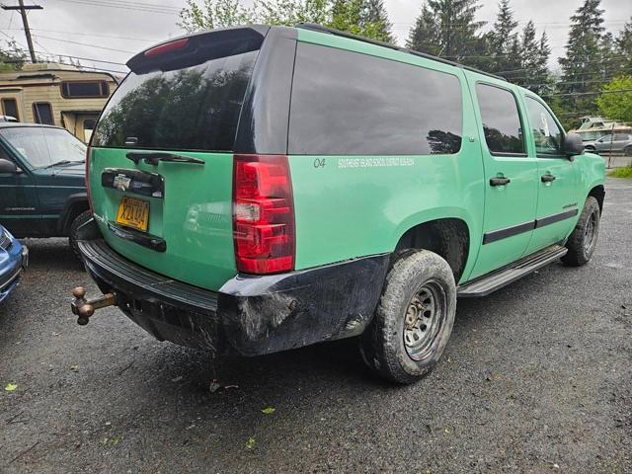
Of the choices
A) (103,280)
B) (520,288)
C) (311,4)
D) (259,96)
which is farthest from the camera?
(311,4)

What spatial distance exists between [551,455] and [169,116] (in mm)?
2563

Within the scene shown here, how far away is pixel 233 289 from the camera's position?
1834mm

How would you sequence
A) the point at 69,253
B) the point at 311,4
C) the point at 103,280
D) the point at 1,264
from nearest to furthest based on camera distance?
the point at 103,280 < the point at 1,264 < the point at 69,253 < the point at 311,4

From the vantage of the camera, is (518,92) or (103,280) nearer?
(103,280)

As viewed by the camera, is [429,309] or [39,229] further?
[39,229]

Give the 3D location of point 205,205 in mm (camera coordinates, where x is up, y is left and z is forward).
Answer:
(142, 504, 1977)

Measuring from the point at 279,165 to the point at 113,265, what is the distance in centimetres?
133

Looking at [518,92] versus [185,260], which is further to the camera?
[518,92]

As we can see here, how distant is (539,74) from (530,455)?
2408 inches

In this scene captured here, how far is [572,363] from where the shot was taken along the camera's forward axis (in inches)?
115

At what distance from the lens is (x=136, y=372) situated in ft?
9.53

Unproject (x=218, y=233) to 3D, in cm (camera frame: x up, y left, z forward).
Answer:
(2, 44, 196)

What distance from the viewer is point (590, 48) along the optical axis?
50219mm

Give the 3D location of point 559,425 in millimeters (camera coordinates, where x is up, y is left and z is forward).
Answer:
(-1003, -1297, 2301)

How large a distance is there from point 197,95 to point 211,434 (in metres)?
1.75

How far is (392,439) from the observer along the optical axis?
2.21 metres

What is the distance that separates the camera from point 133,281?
2.29 meters

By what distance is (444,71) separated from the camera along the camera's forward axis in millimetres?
2910

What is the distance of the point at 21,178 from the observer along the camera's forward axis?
509 centimetres

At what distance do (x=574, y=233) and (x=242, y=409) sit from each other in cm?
428

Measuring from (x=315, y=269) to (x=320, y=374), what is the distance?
1111 millimetres

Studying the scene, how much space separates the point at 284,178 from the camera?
1.88 m
